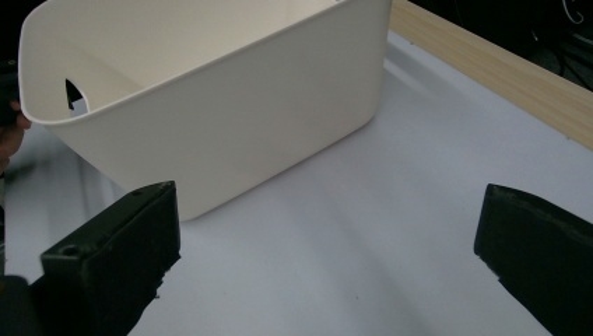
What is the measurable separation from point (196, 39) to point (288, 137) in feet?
0.582

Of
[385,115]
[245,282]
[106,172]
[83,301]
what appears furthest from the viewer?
[385,115]

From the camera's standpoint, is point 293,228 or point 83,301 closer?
point 83,301

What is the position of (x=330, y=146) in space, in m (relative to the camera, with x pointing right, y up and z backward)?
(0.035, 0.022, -0.308)

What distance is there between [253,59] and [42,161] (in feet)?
1.109

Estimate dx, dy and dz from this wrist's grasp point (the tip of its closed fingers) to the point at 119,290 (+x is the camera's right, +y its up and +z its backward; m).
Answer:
(-0.046, -0.019, 0.049)

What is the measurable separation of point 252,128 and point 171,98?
66mm

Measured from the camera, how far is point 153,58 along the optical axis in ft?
1.061

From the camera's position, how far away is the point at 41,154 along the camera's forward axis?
373mm

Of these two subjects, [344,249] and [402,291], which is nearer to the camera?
[402,291]

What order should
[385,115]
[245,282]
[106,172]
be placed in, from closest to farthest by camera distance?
1. [106,172]
2. [245,282]
3. [385,115]

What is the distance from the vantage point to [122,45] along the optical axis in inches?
11.71

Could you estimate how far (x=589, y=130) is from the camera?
270mm

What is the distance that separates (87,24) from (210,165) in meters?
0.179

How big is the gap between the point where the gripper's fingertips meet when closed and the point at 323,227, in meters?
0.155

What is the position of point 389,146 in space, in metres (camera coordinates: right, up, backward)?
(0.091, 0.021, -0.296)

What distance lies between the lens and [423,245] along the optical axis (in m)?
0.237

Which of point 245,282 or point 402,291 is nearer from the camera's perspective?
point 402,291

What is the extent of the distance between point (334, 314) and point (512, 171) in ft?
0.631

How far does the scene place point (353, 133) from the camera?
31.1 cm

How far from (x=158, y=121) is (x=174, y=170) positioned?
4.7 cm

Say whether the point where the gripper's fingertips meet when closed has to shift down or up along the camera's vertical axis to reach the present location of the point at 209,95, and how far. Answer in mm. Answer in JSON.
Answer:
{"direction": "up", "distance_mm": 51}

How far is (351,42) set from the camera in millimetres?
219

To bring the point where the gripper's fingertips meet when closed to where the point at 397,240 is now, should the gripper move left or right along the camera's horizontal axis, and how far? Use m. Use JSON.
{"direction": "right", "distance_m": 0.073}

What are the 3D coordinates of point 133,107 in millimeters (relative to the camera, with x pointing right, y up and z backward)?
(-90, 34, -168)

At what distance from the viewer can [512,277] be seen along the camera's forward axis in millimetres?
76

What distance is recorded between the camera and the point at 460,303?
8.28 inches
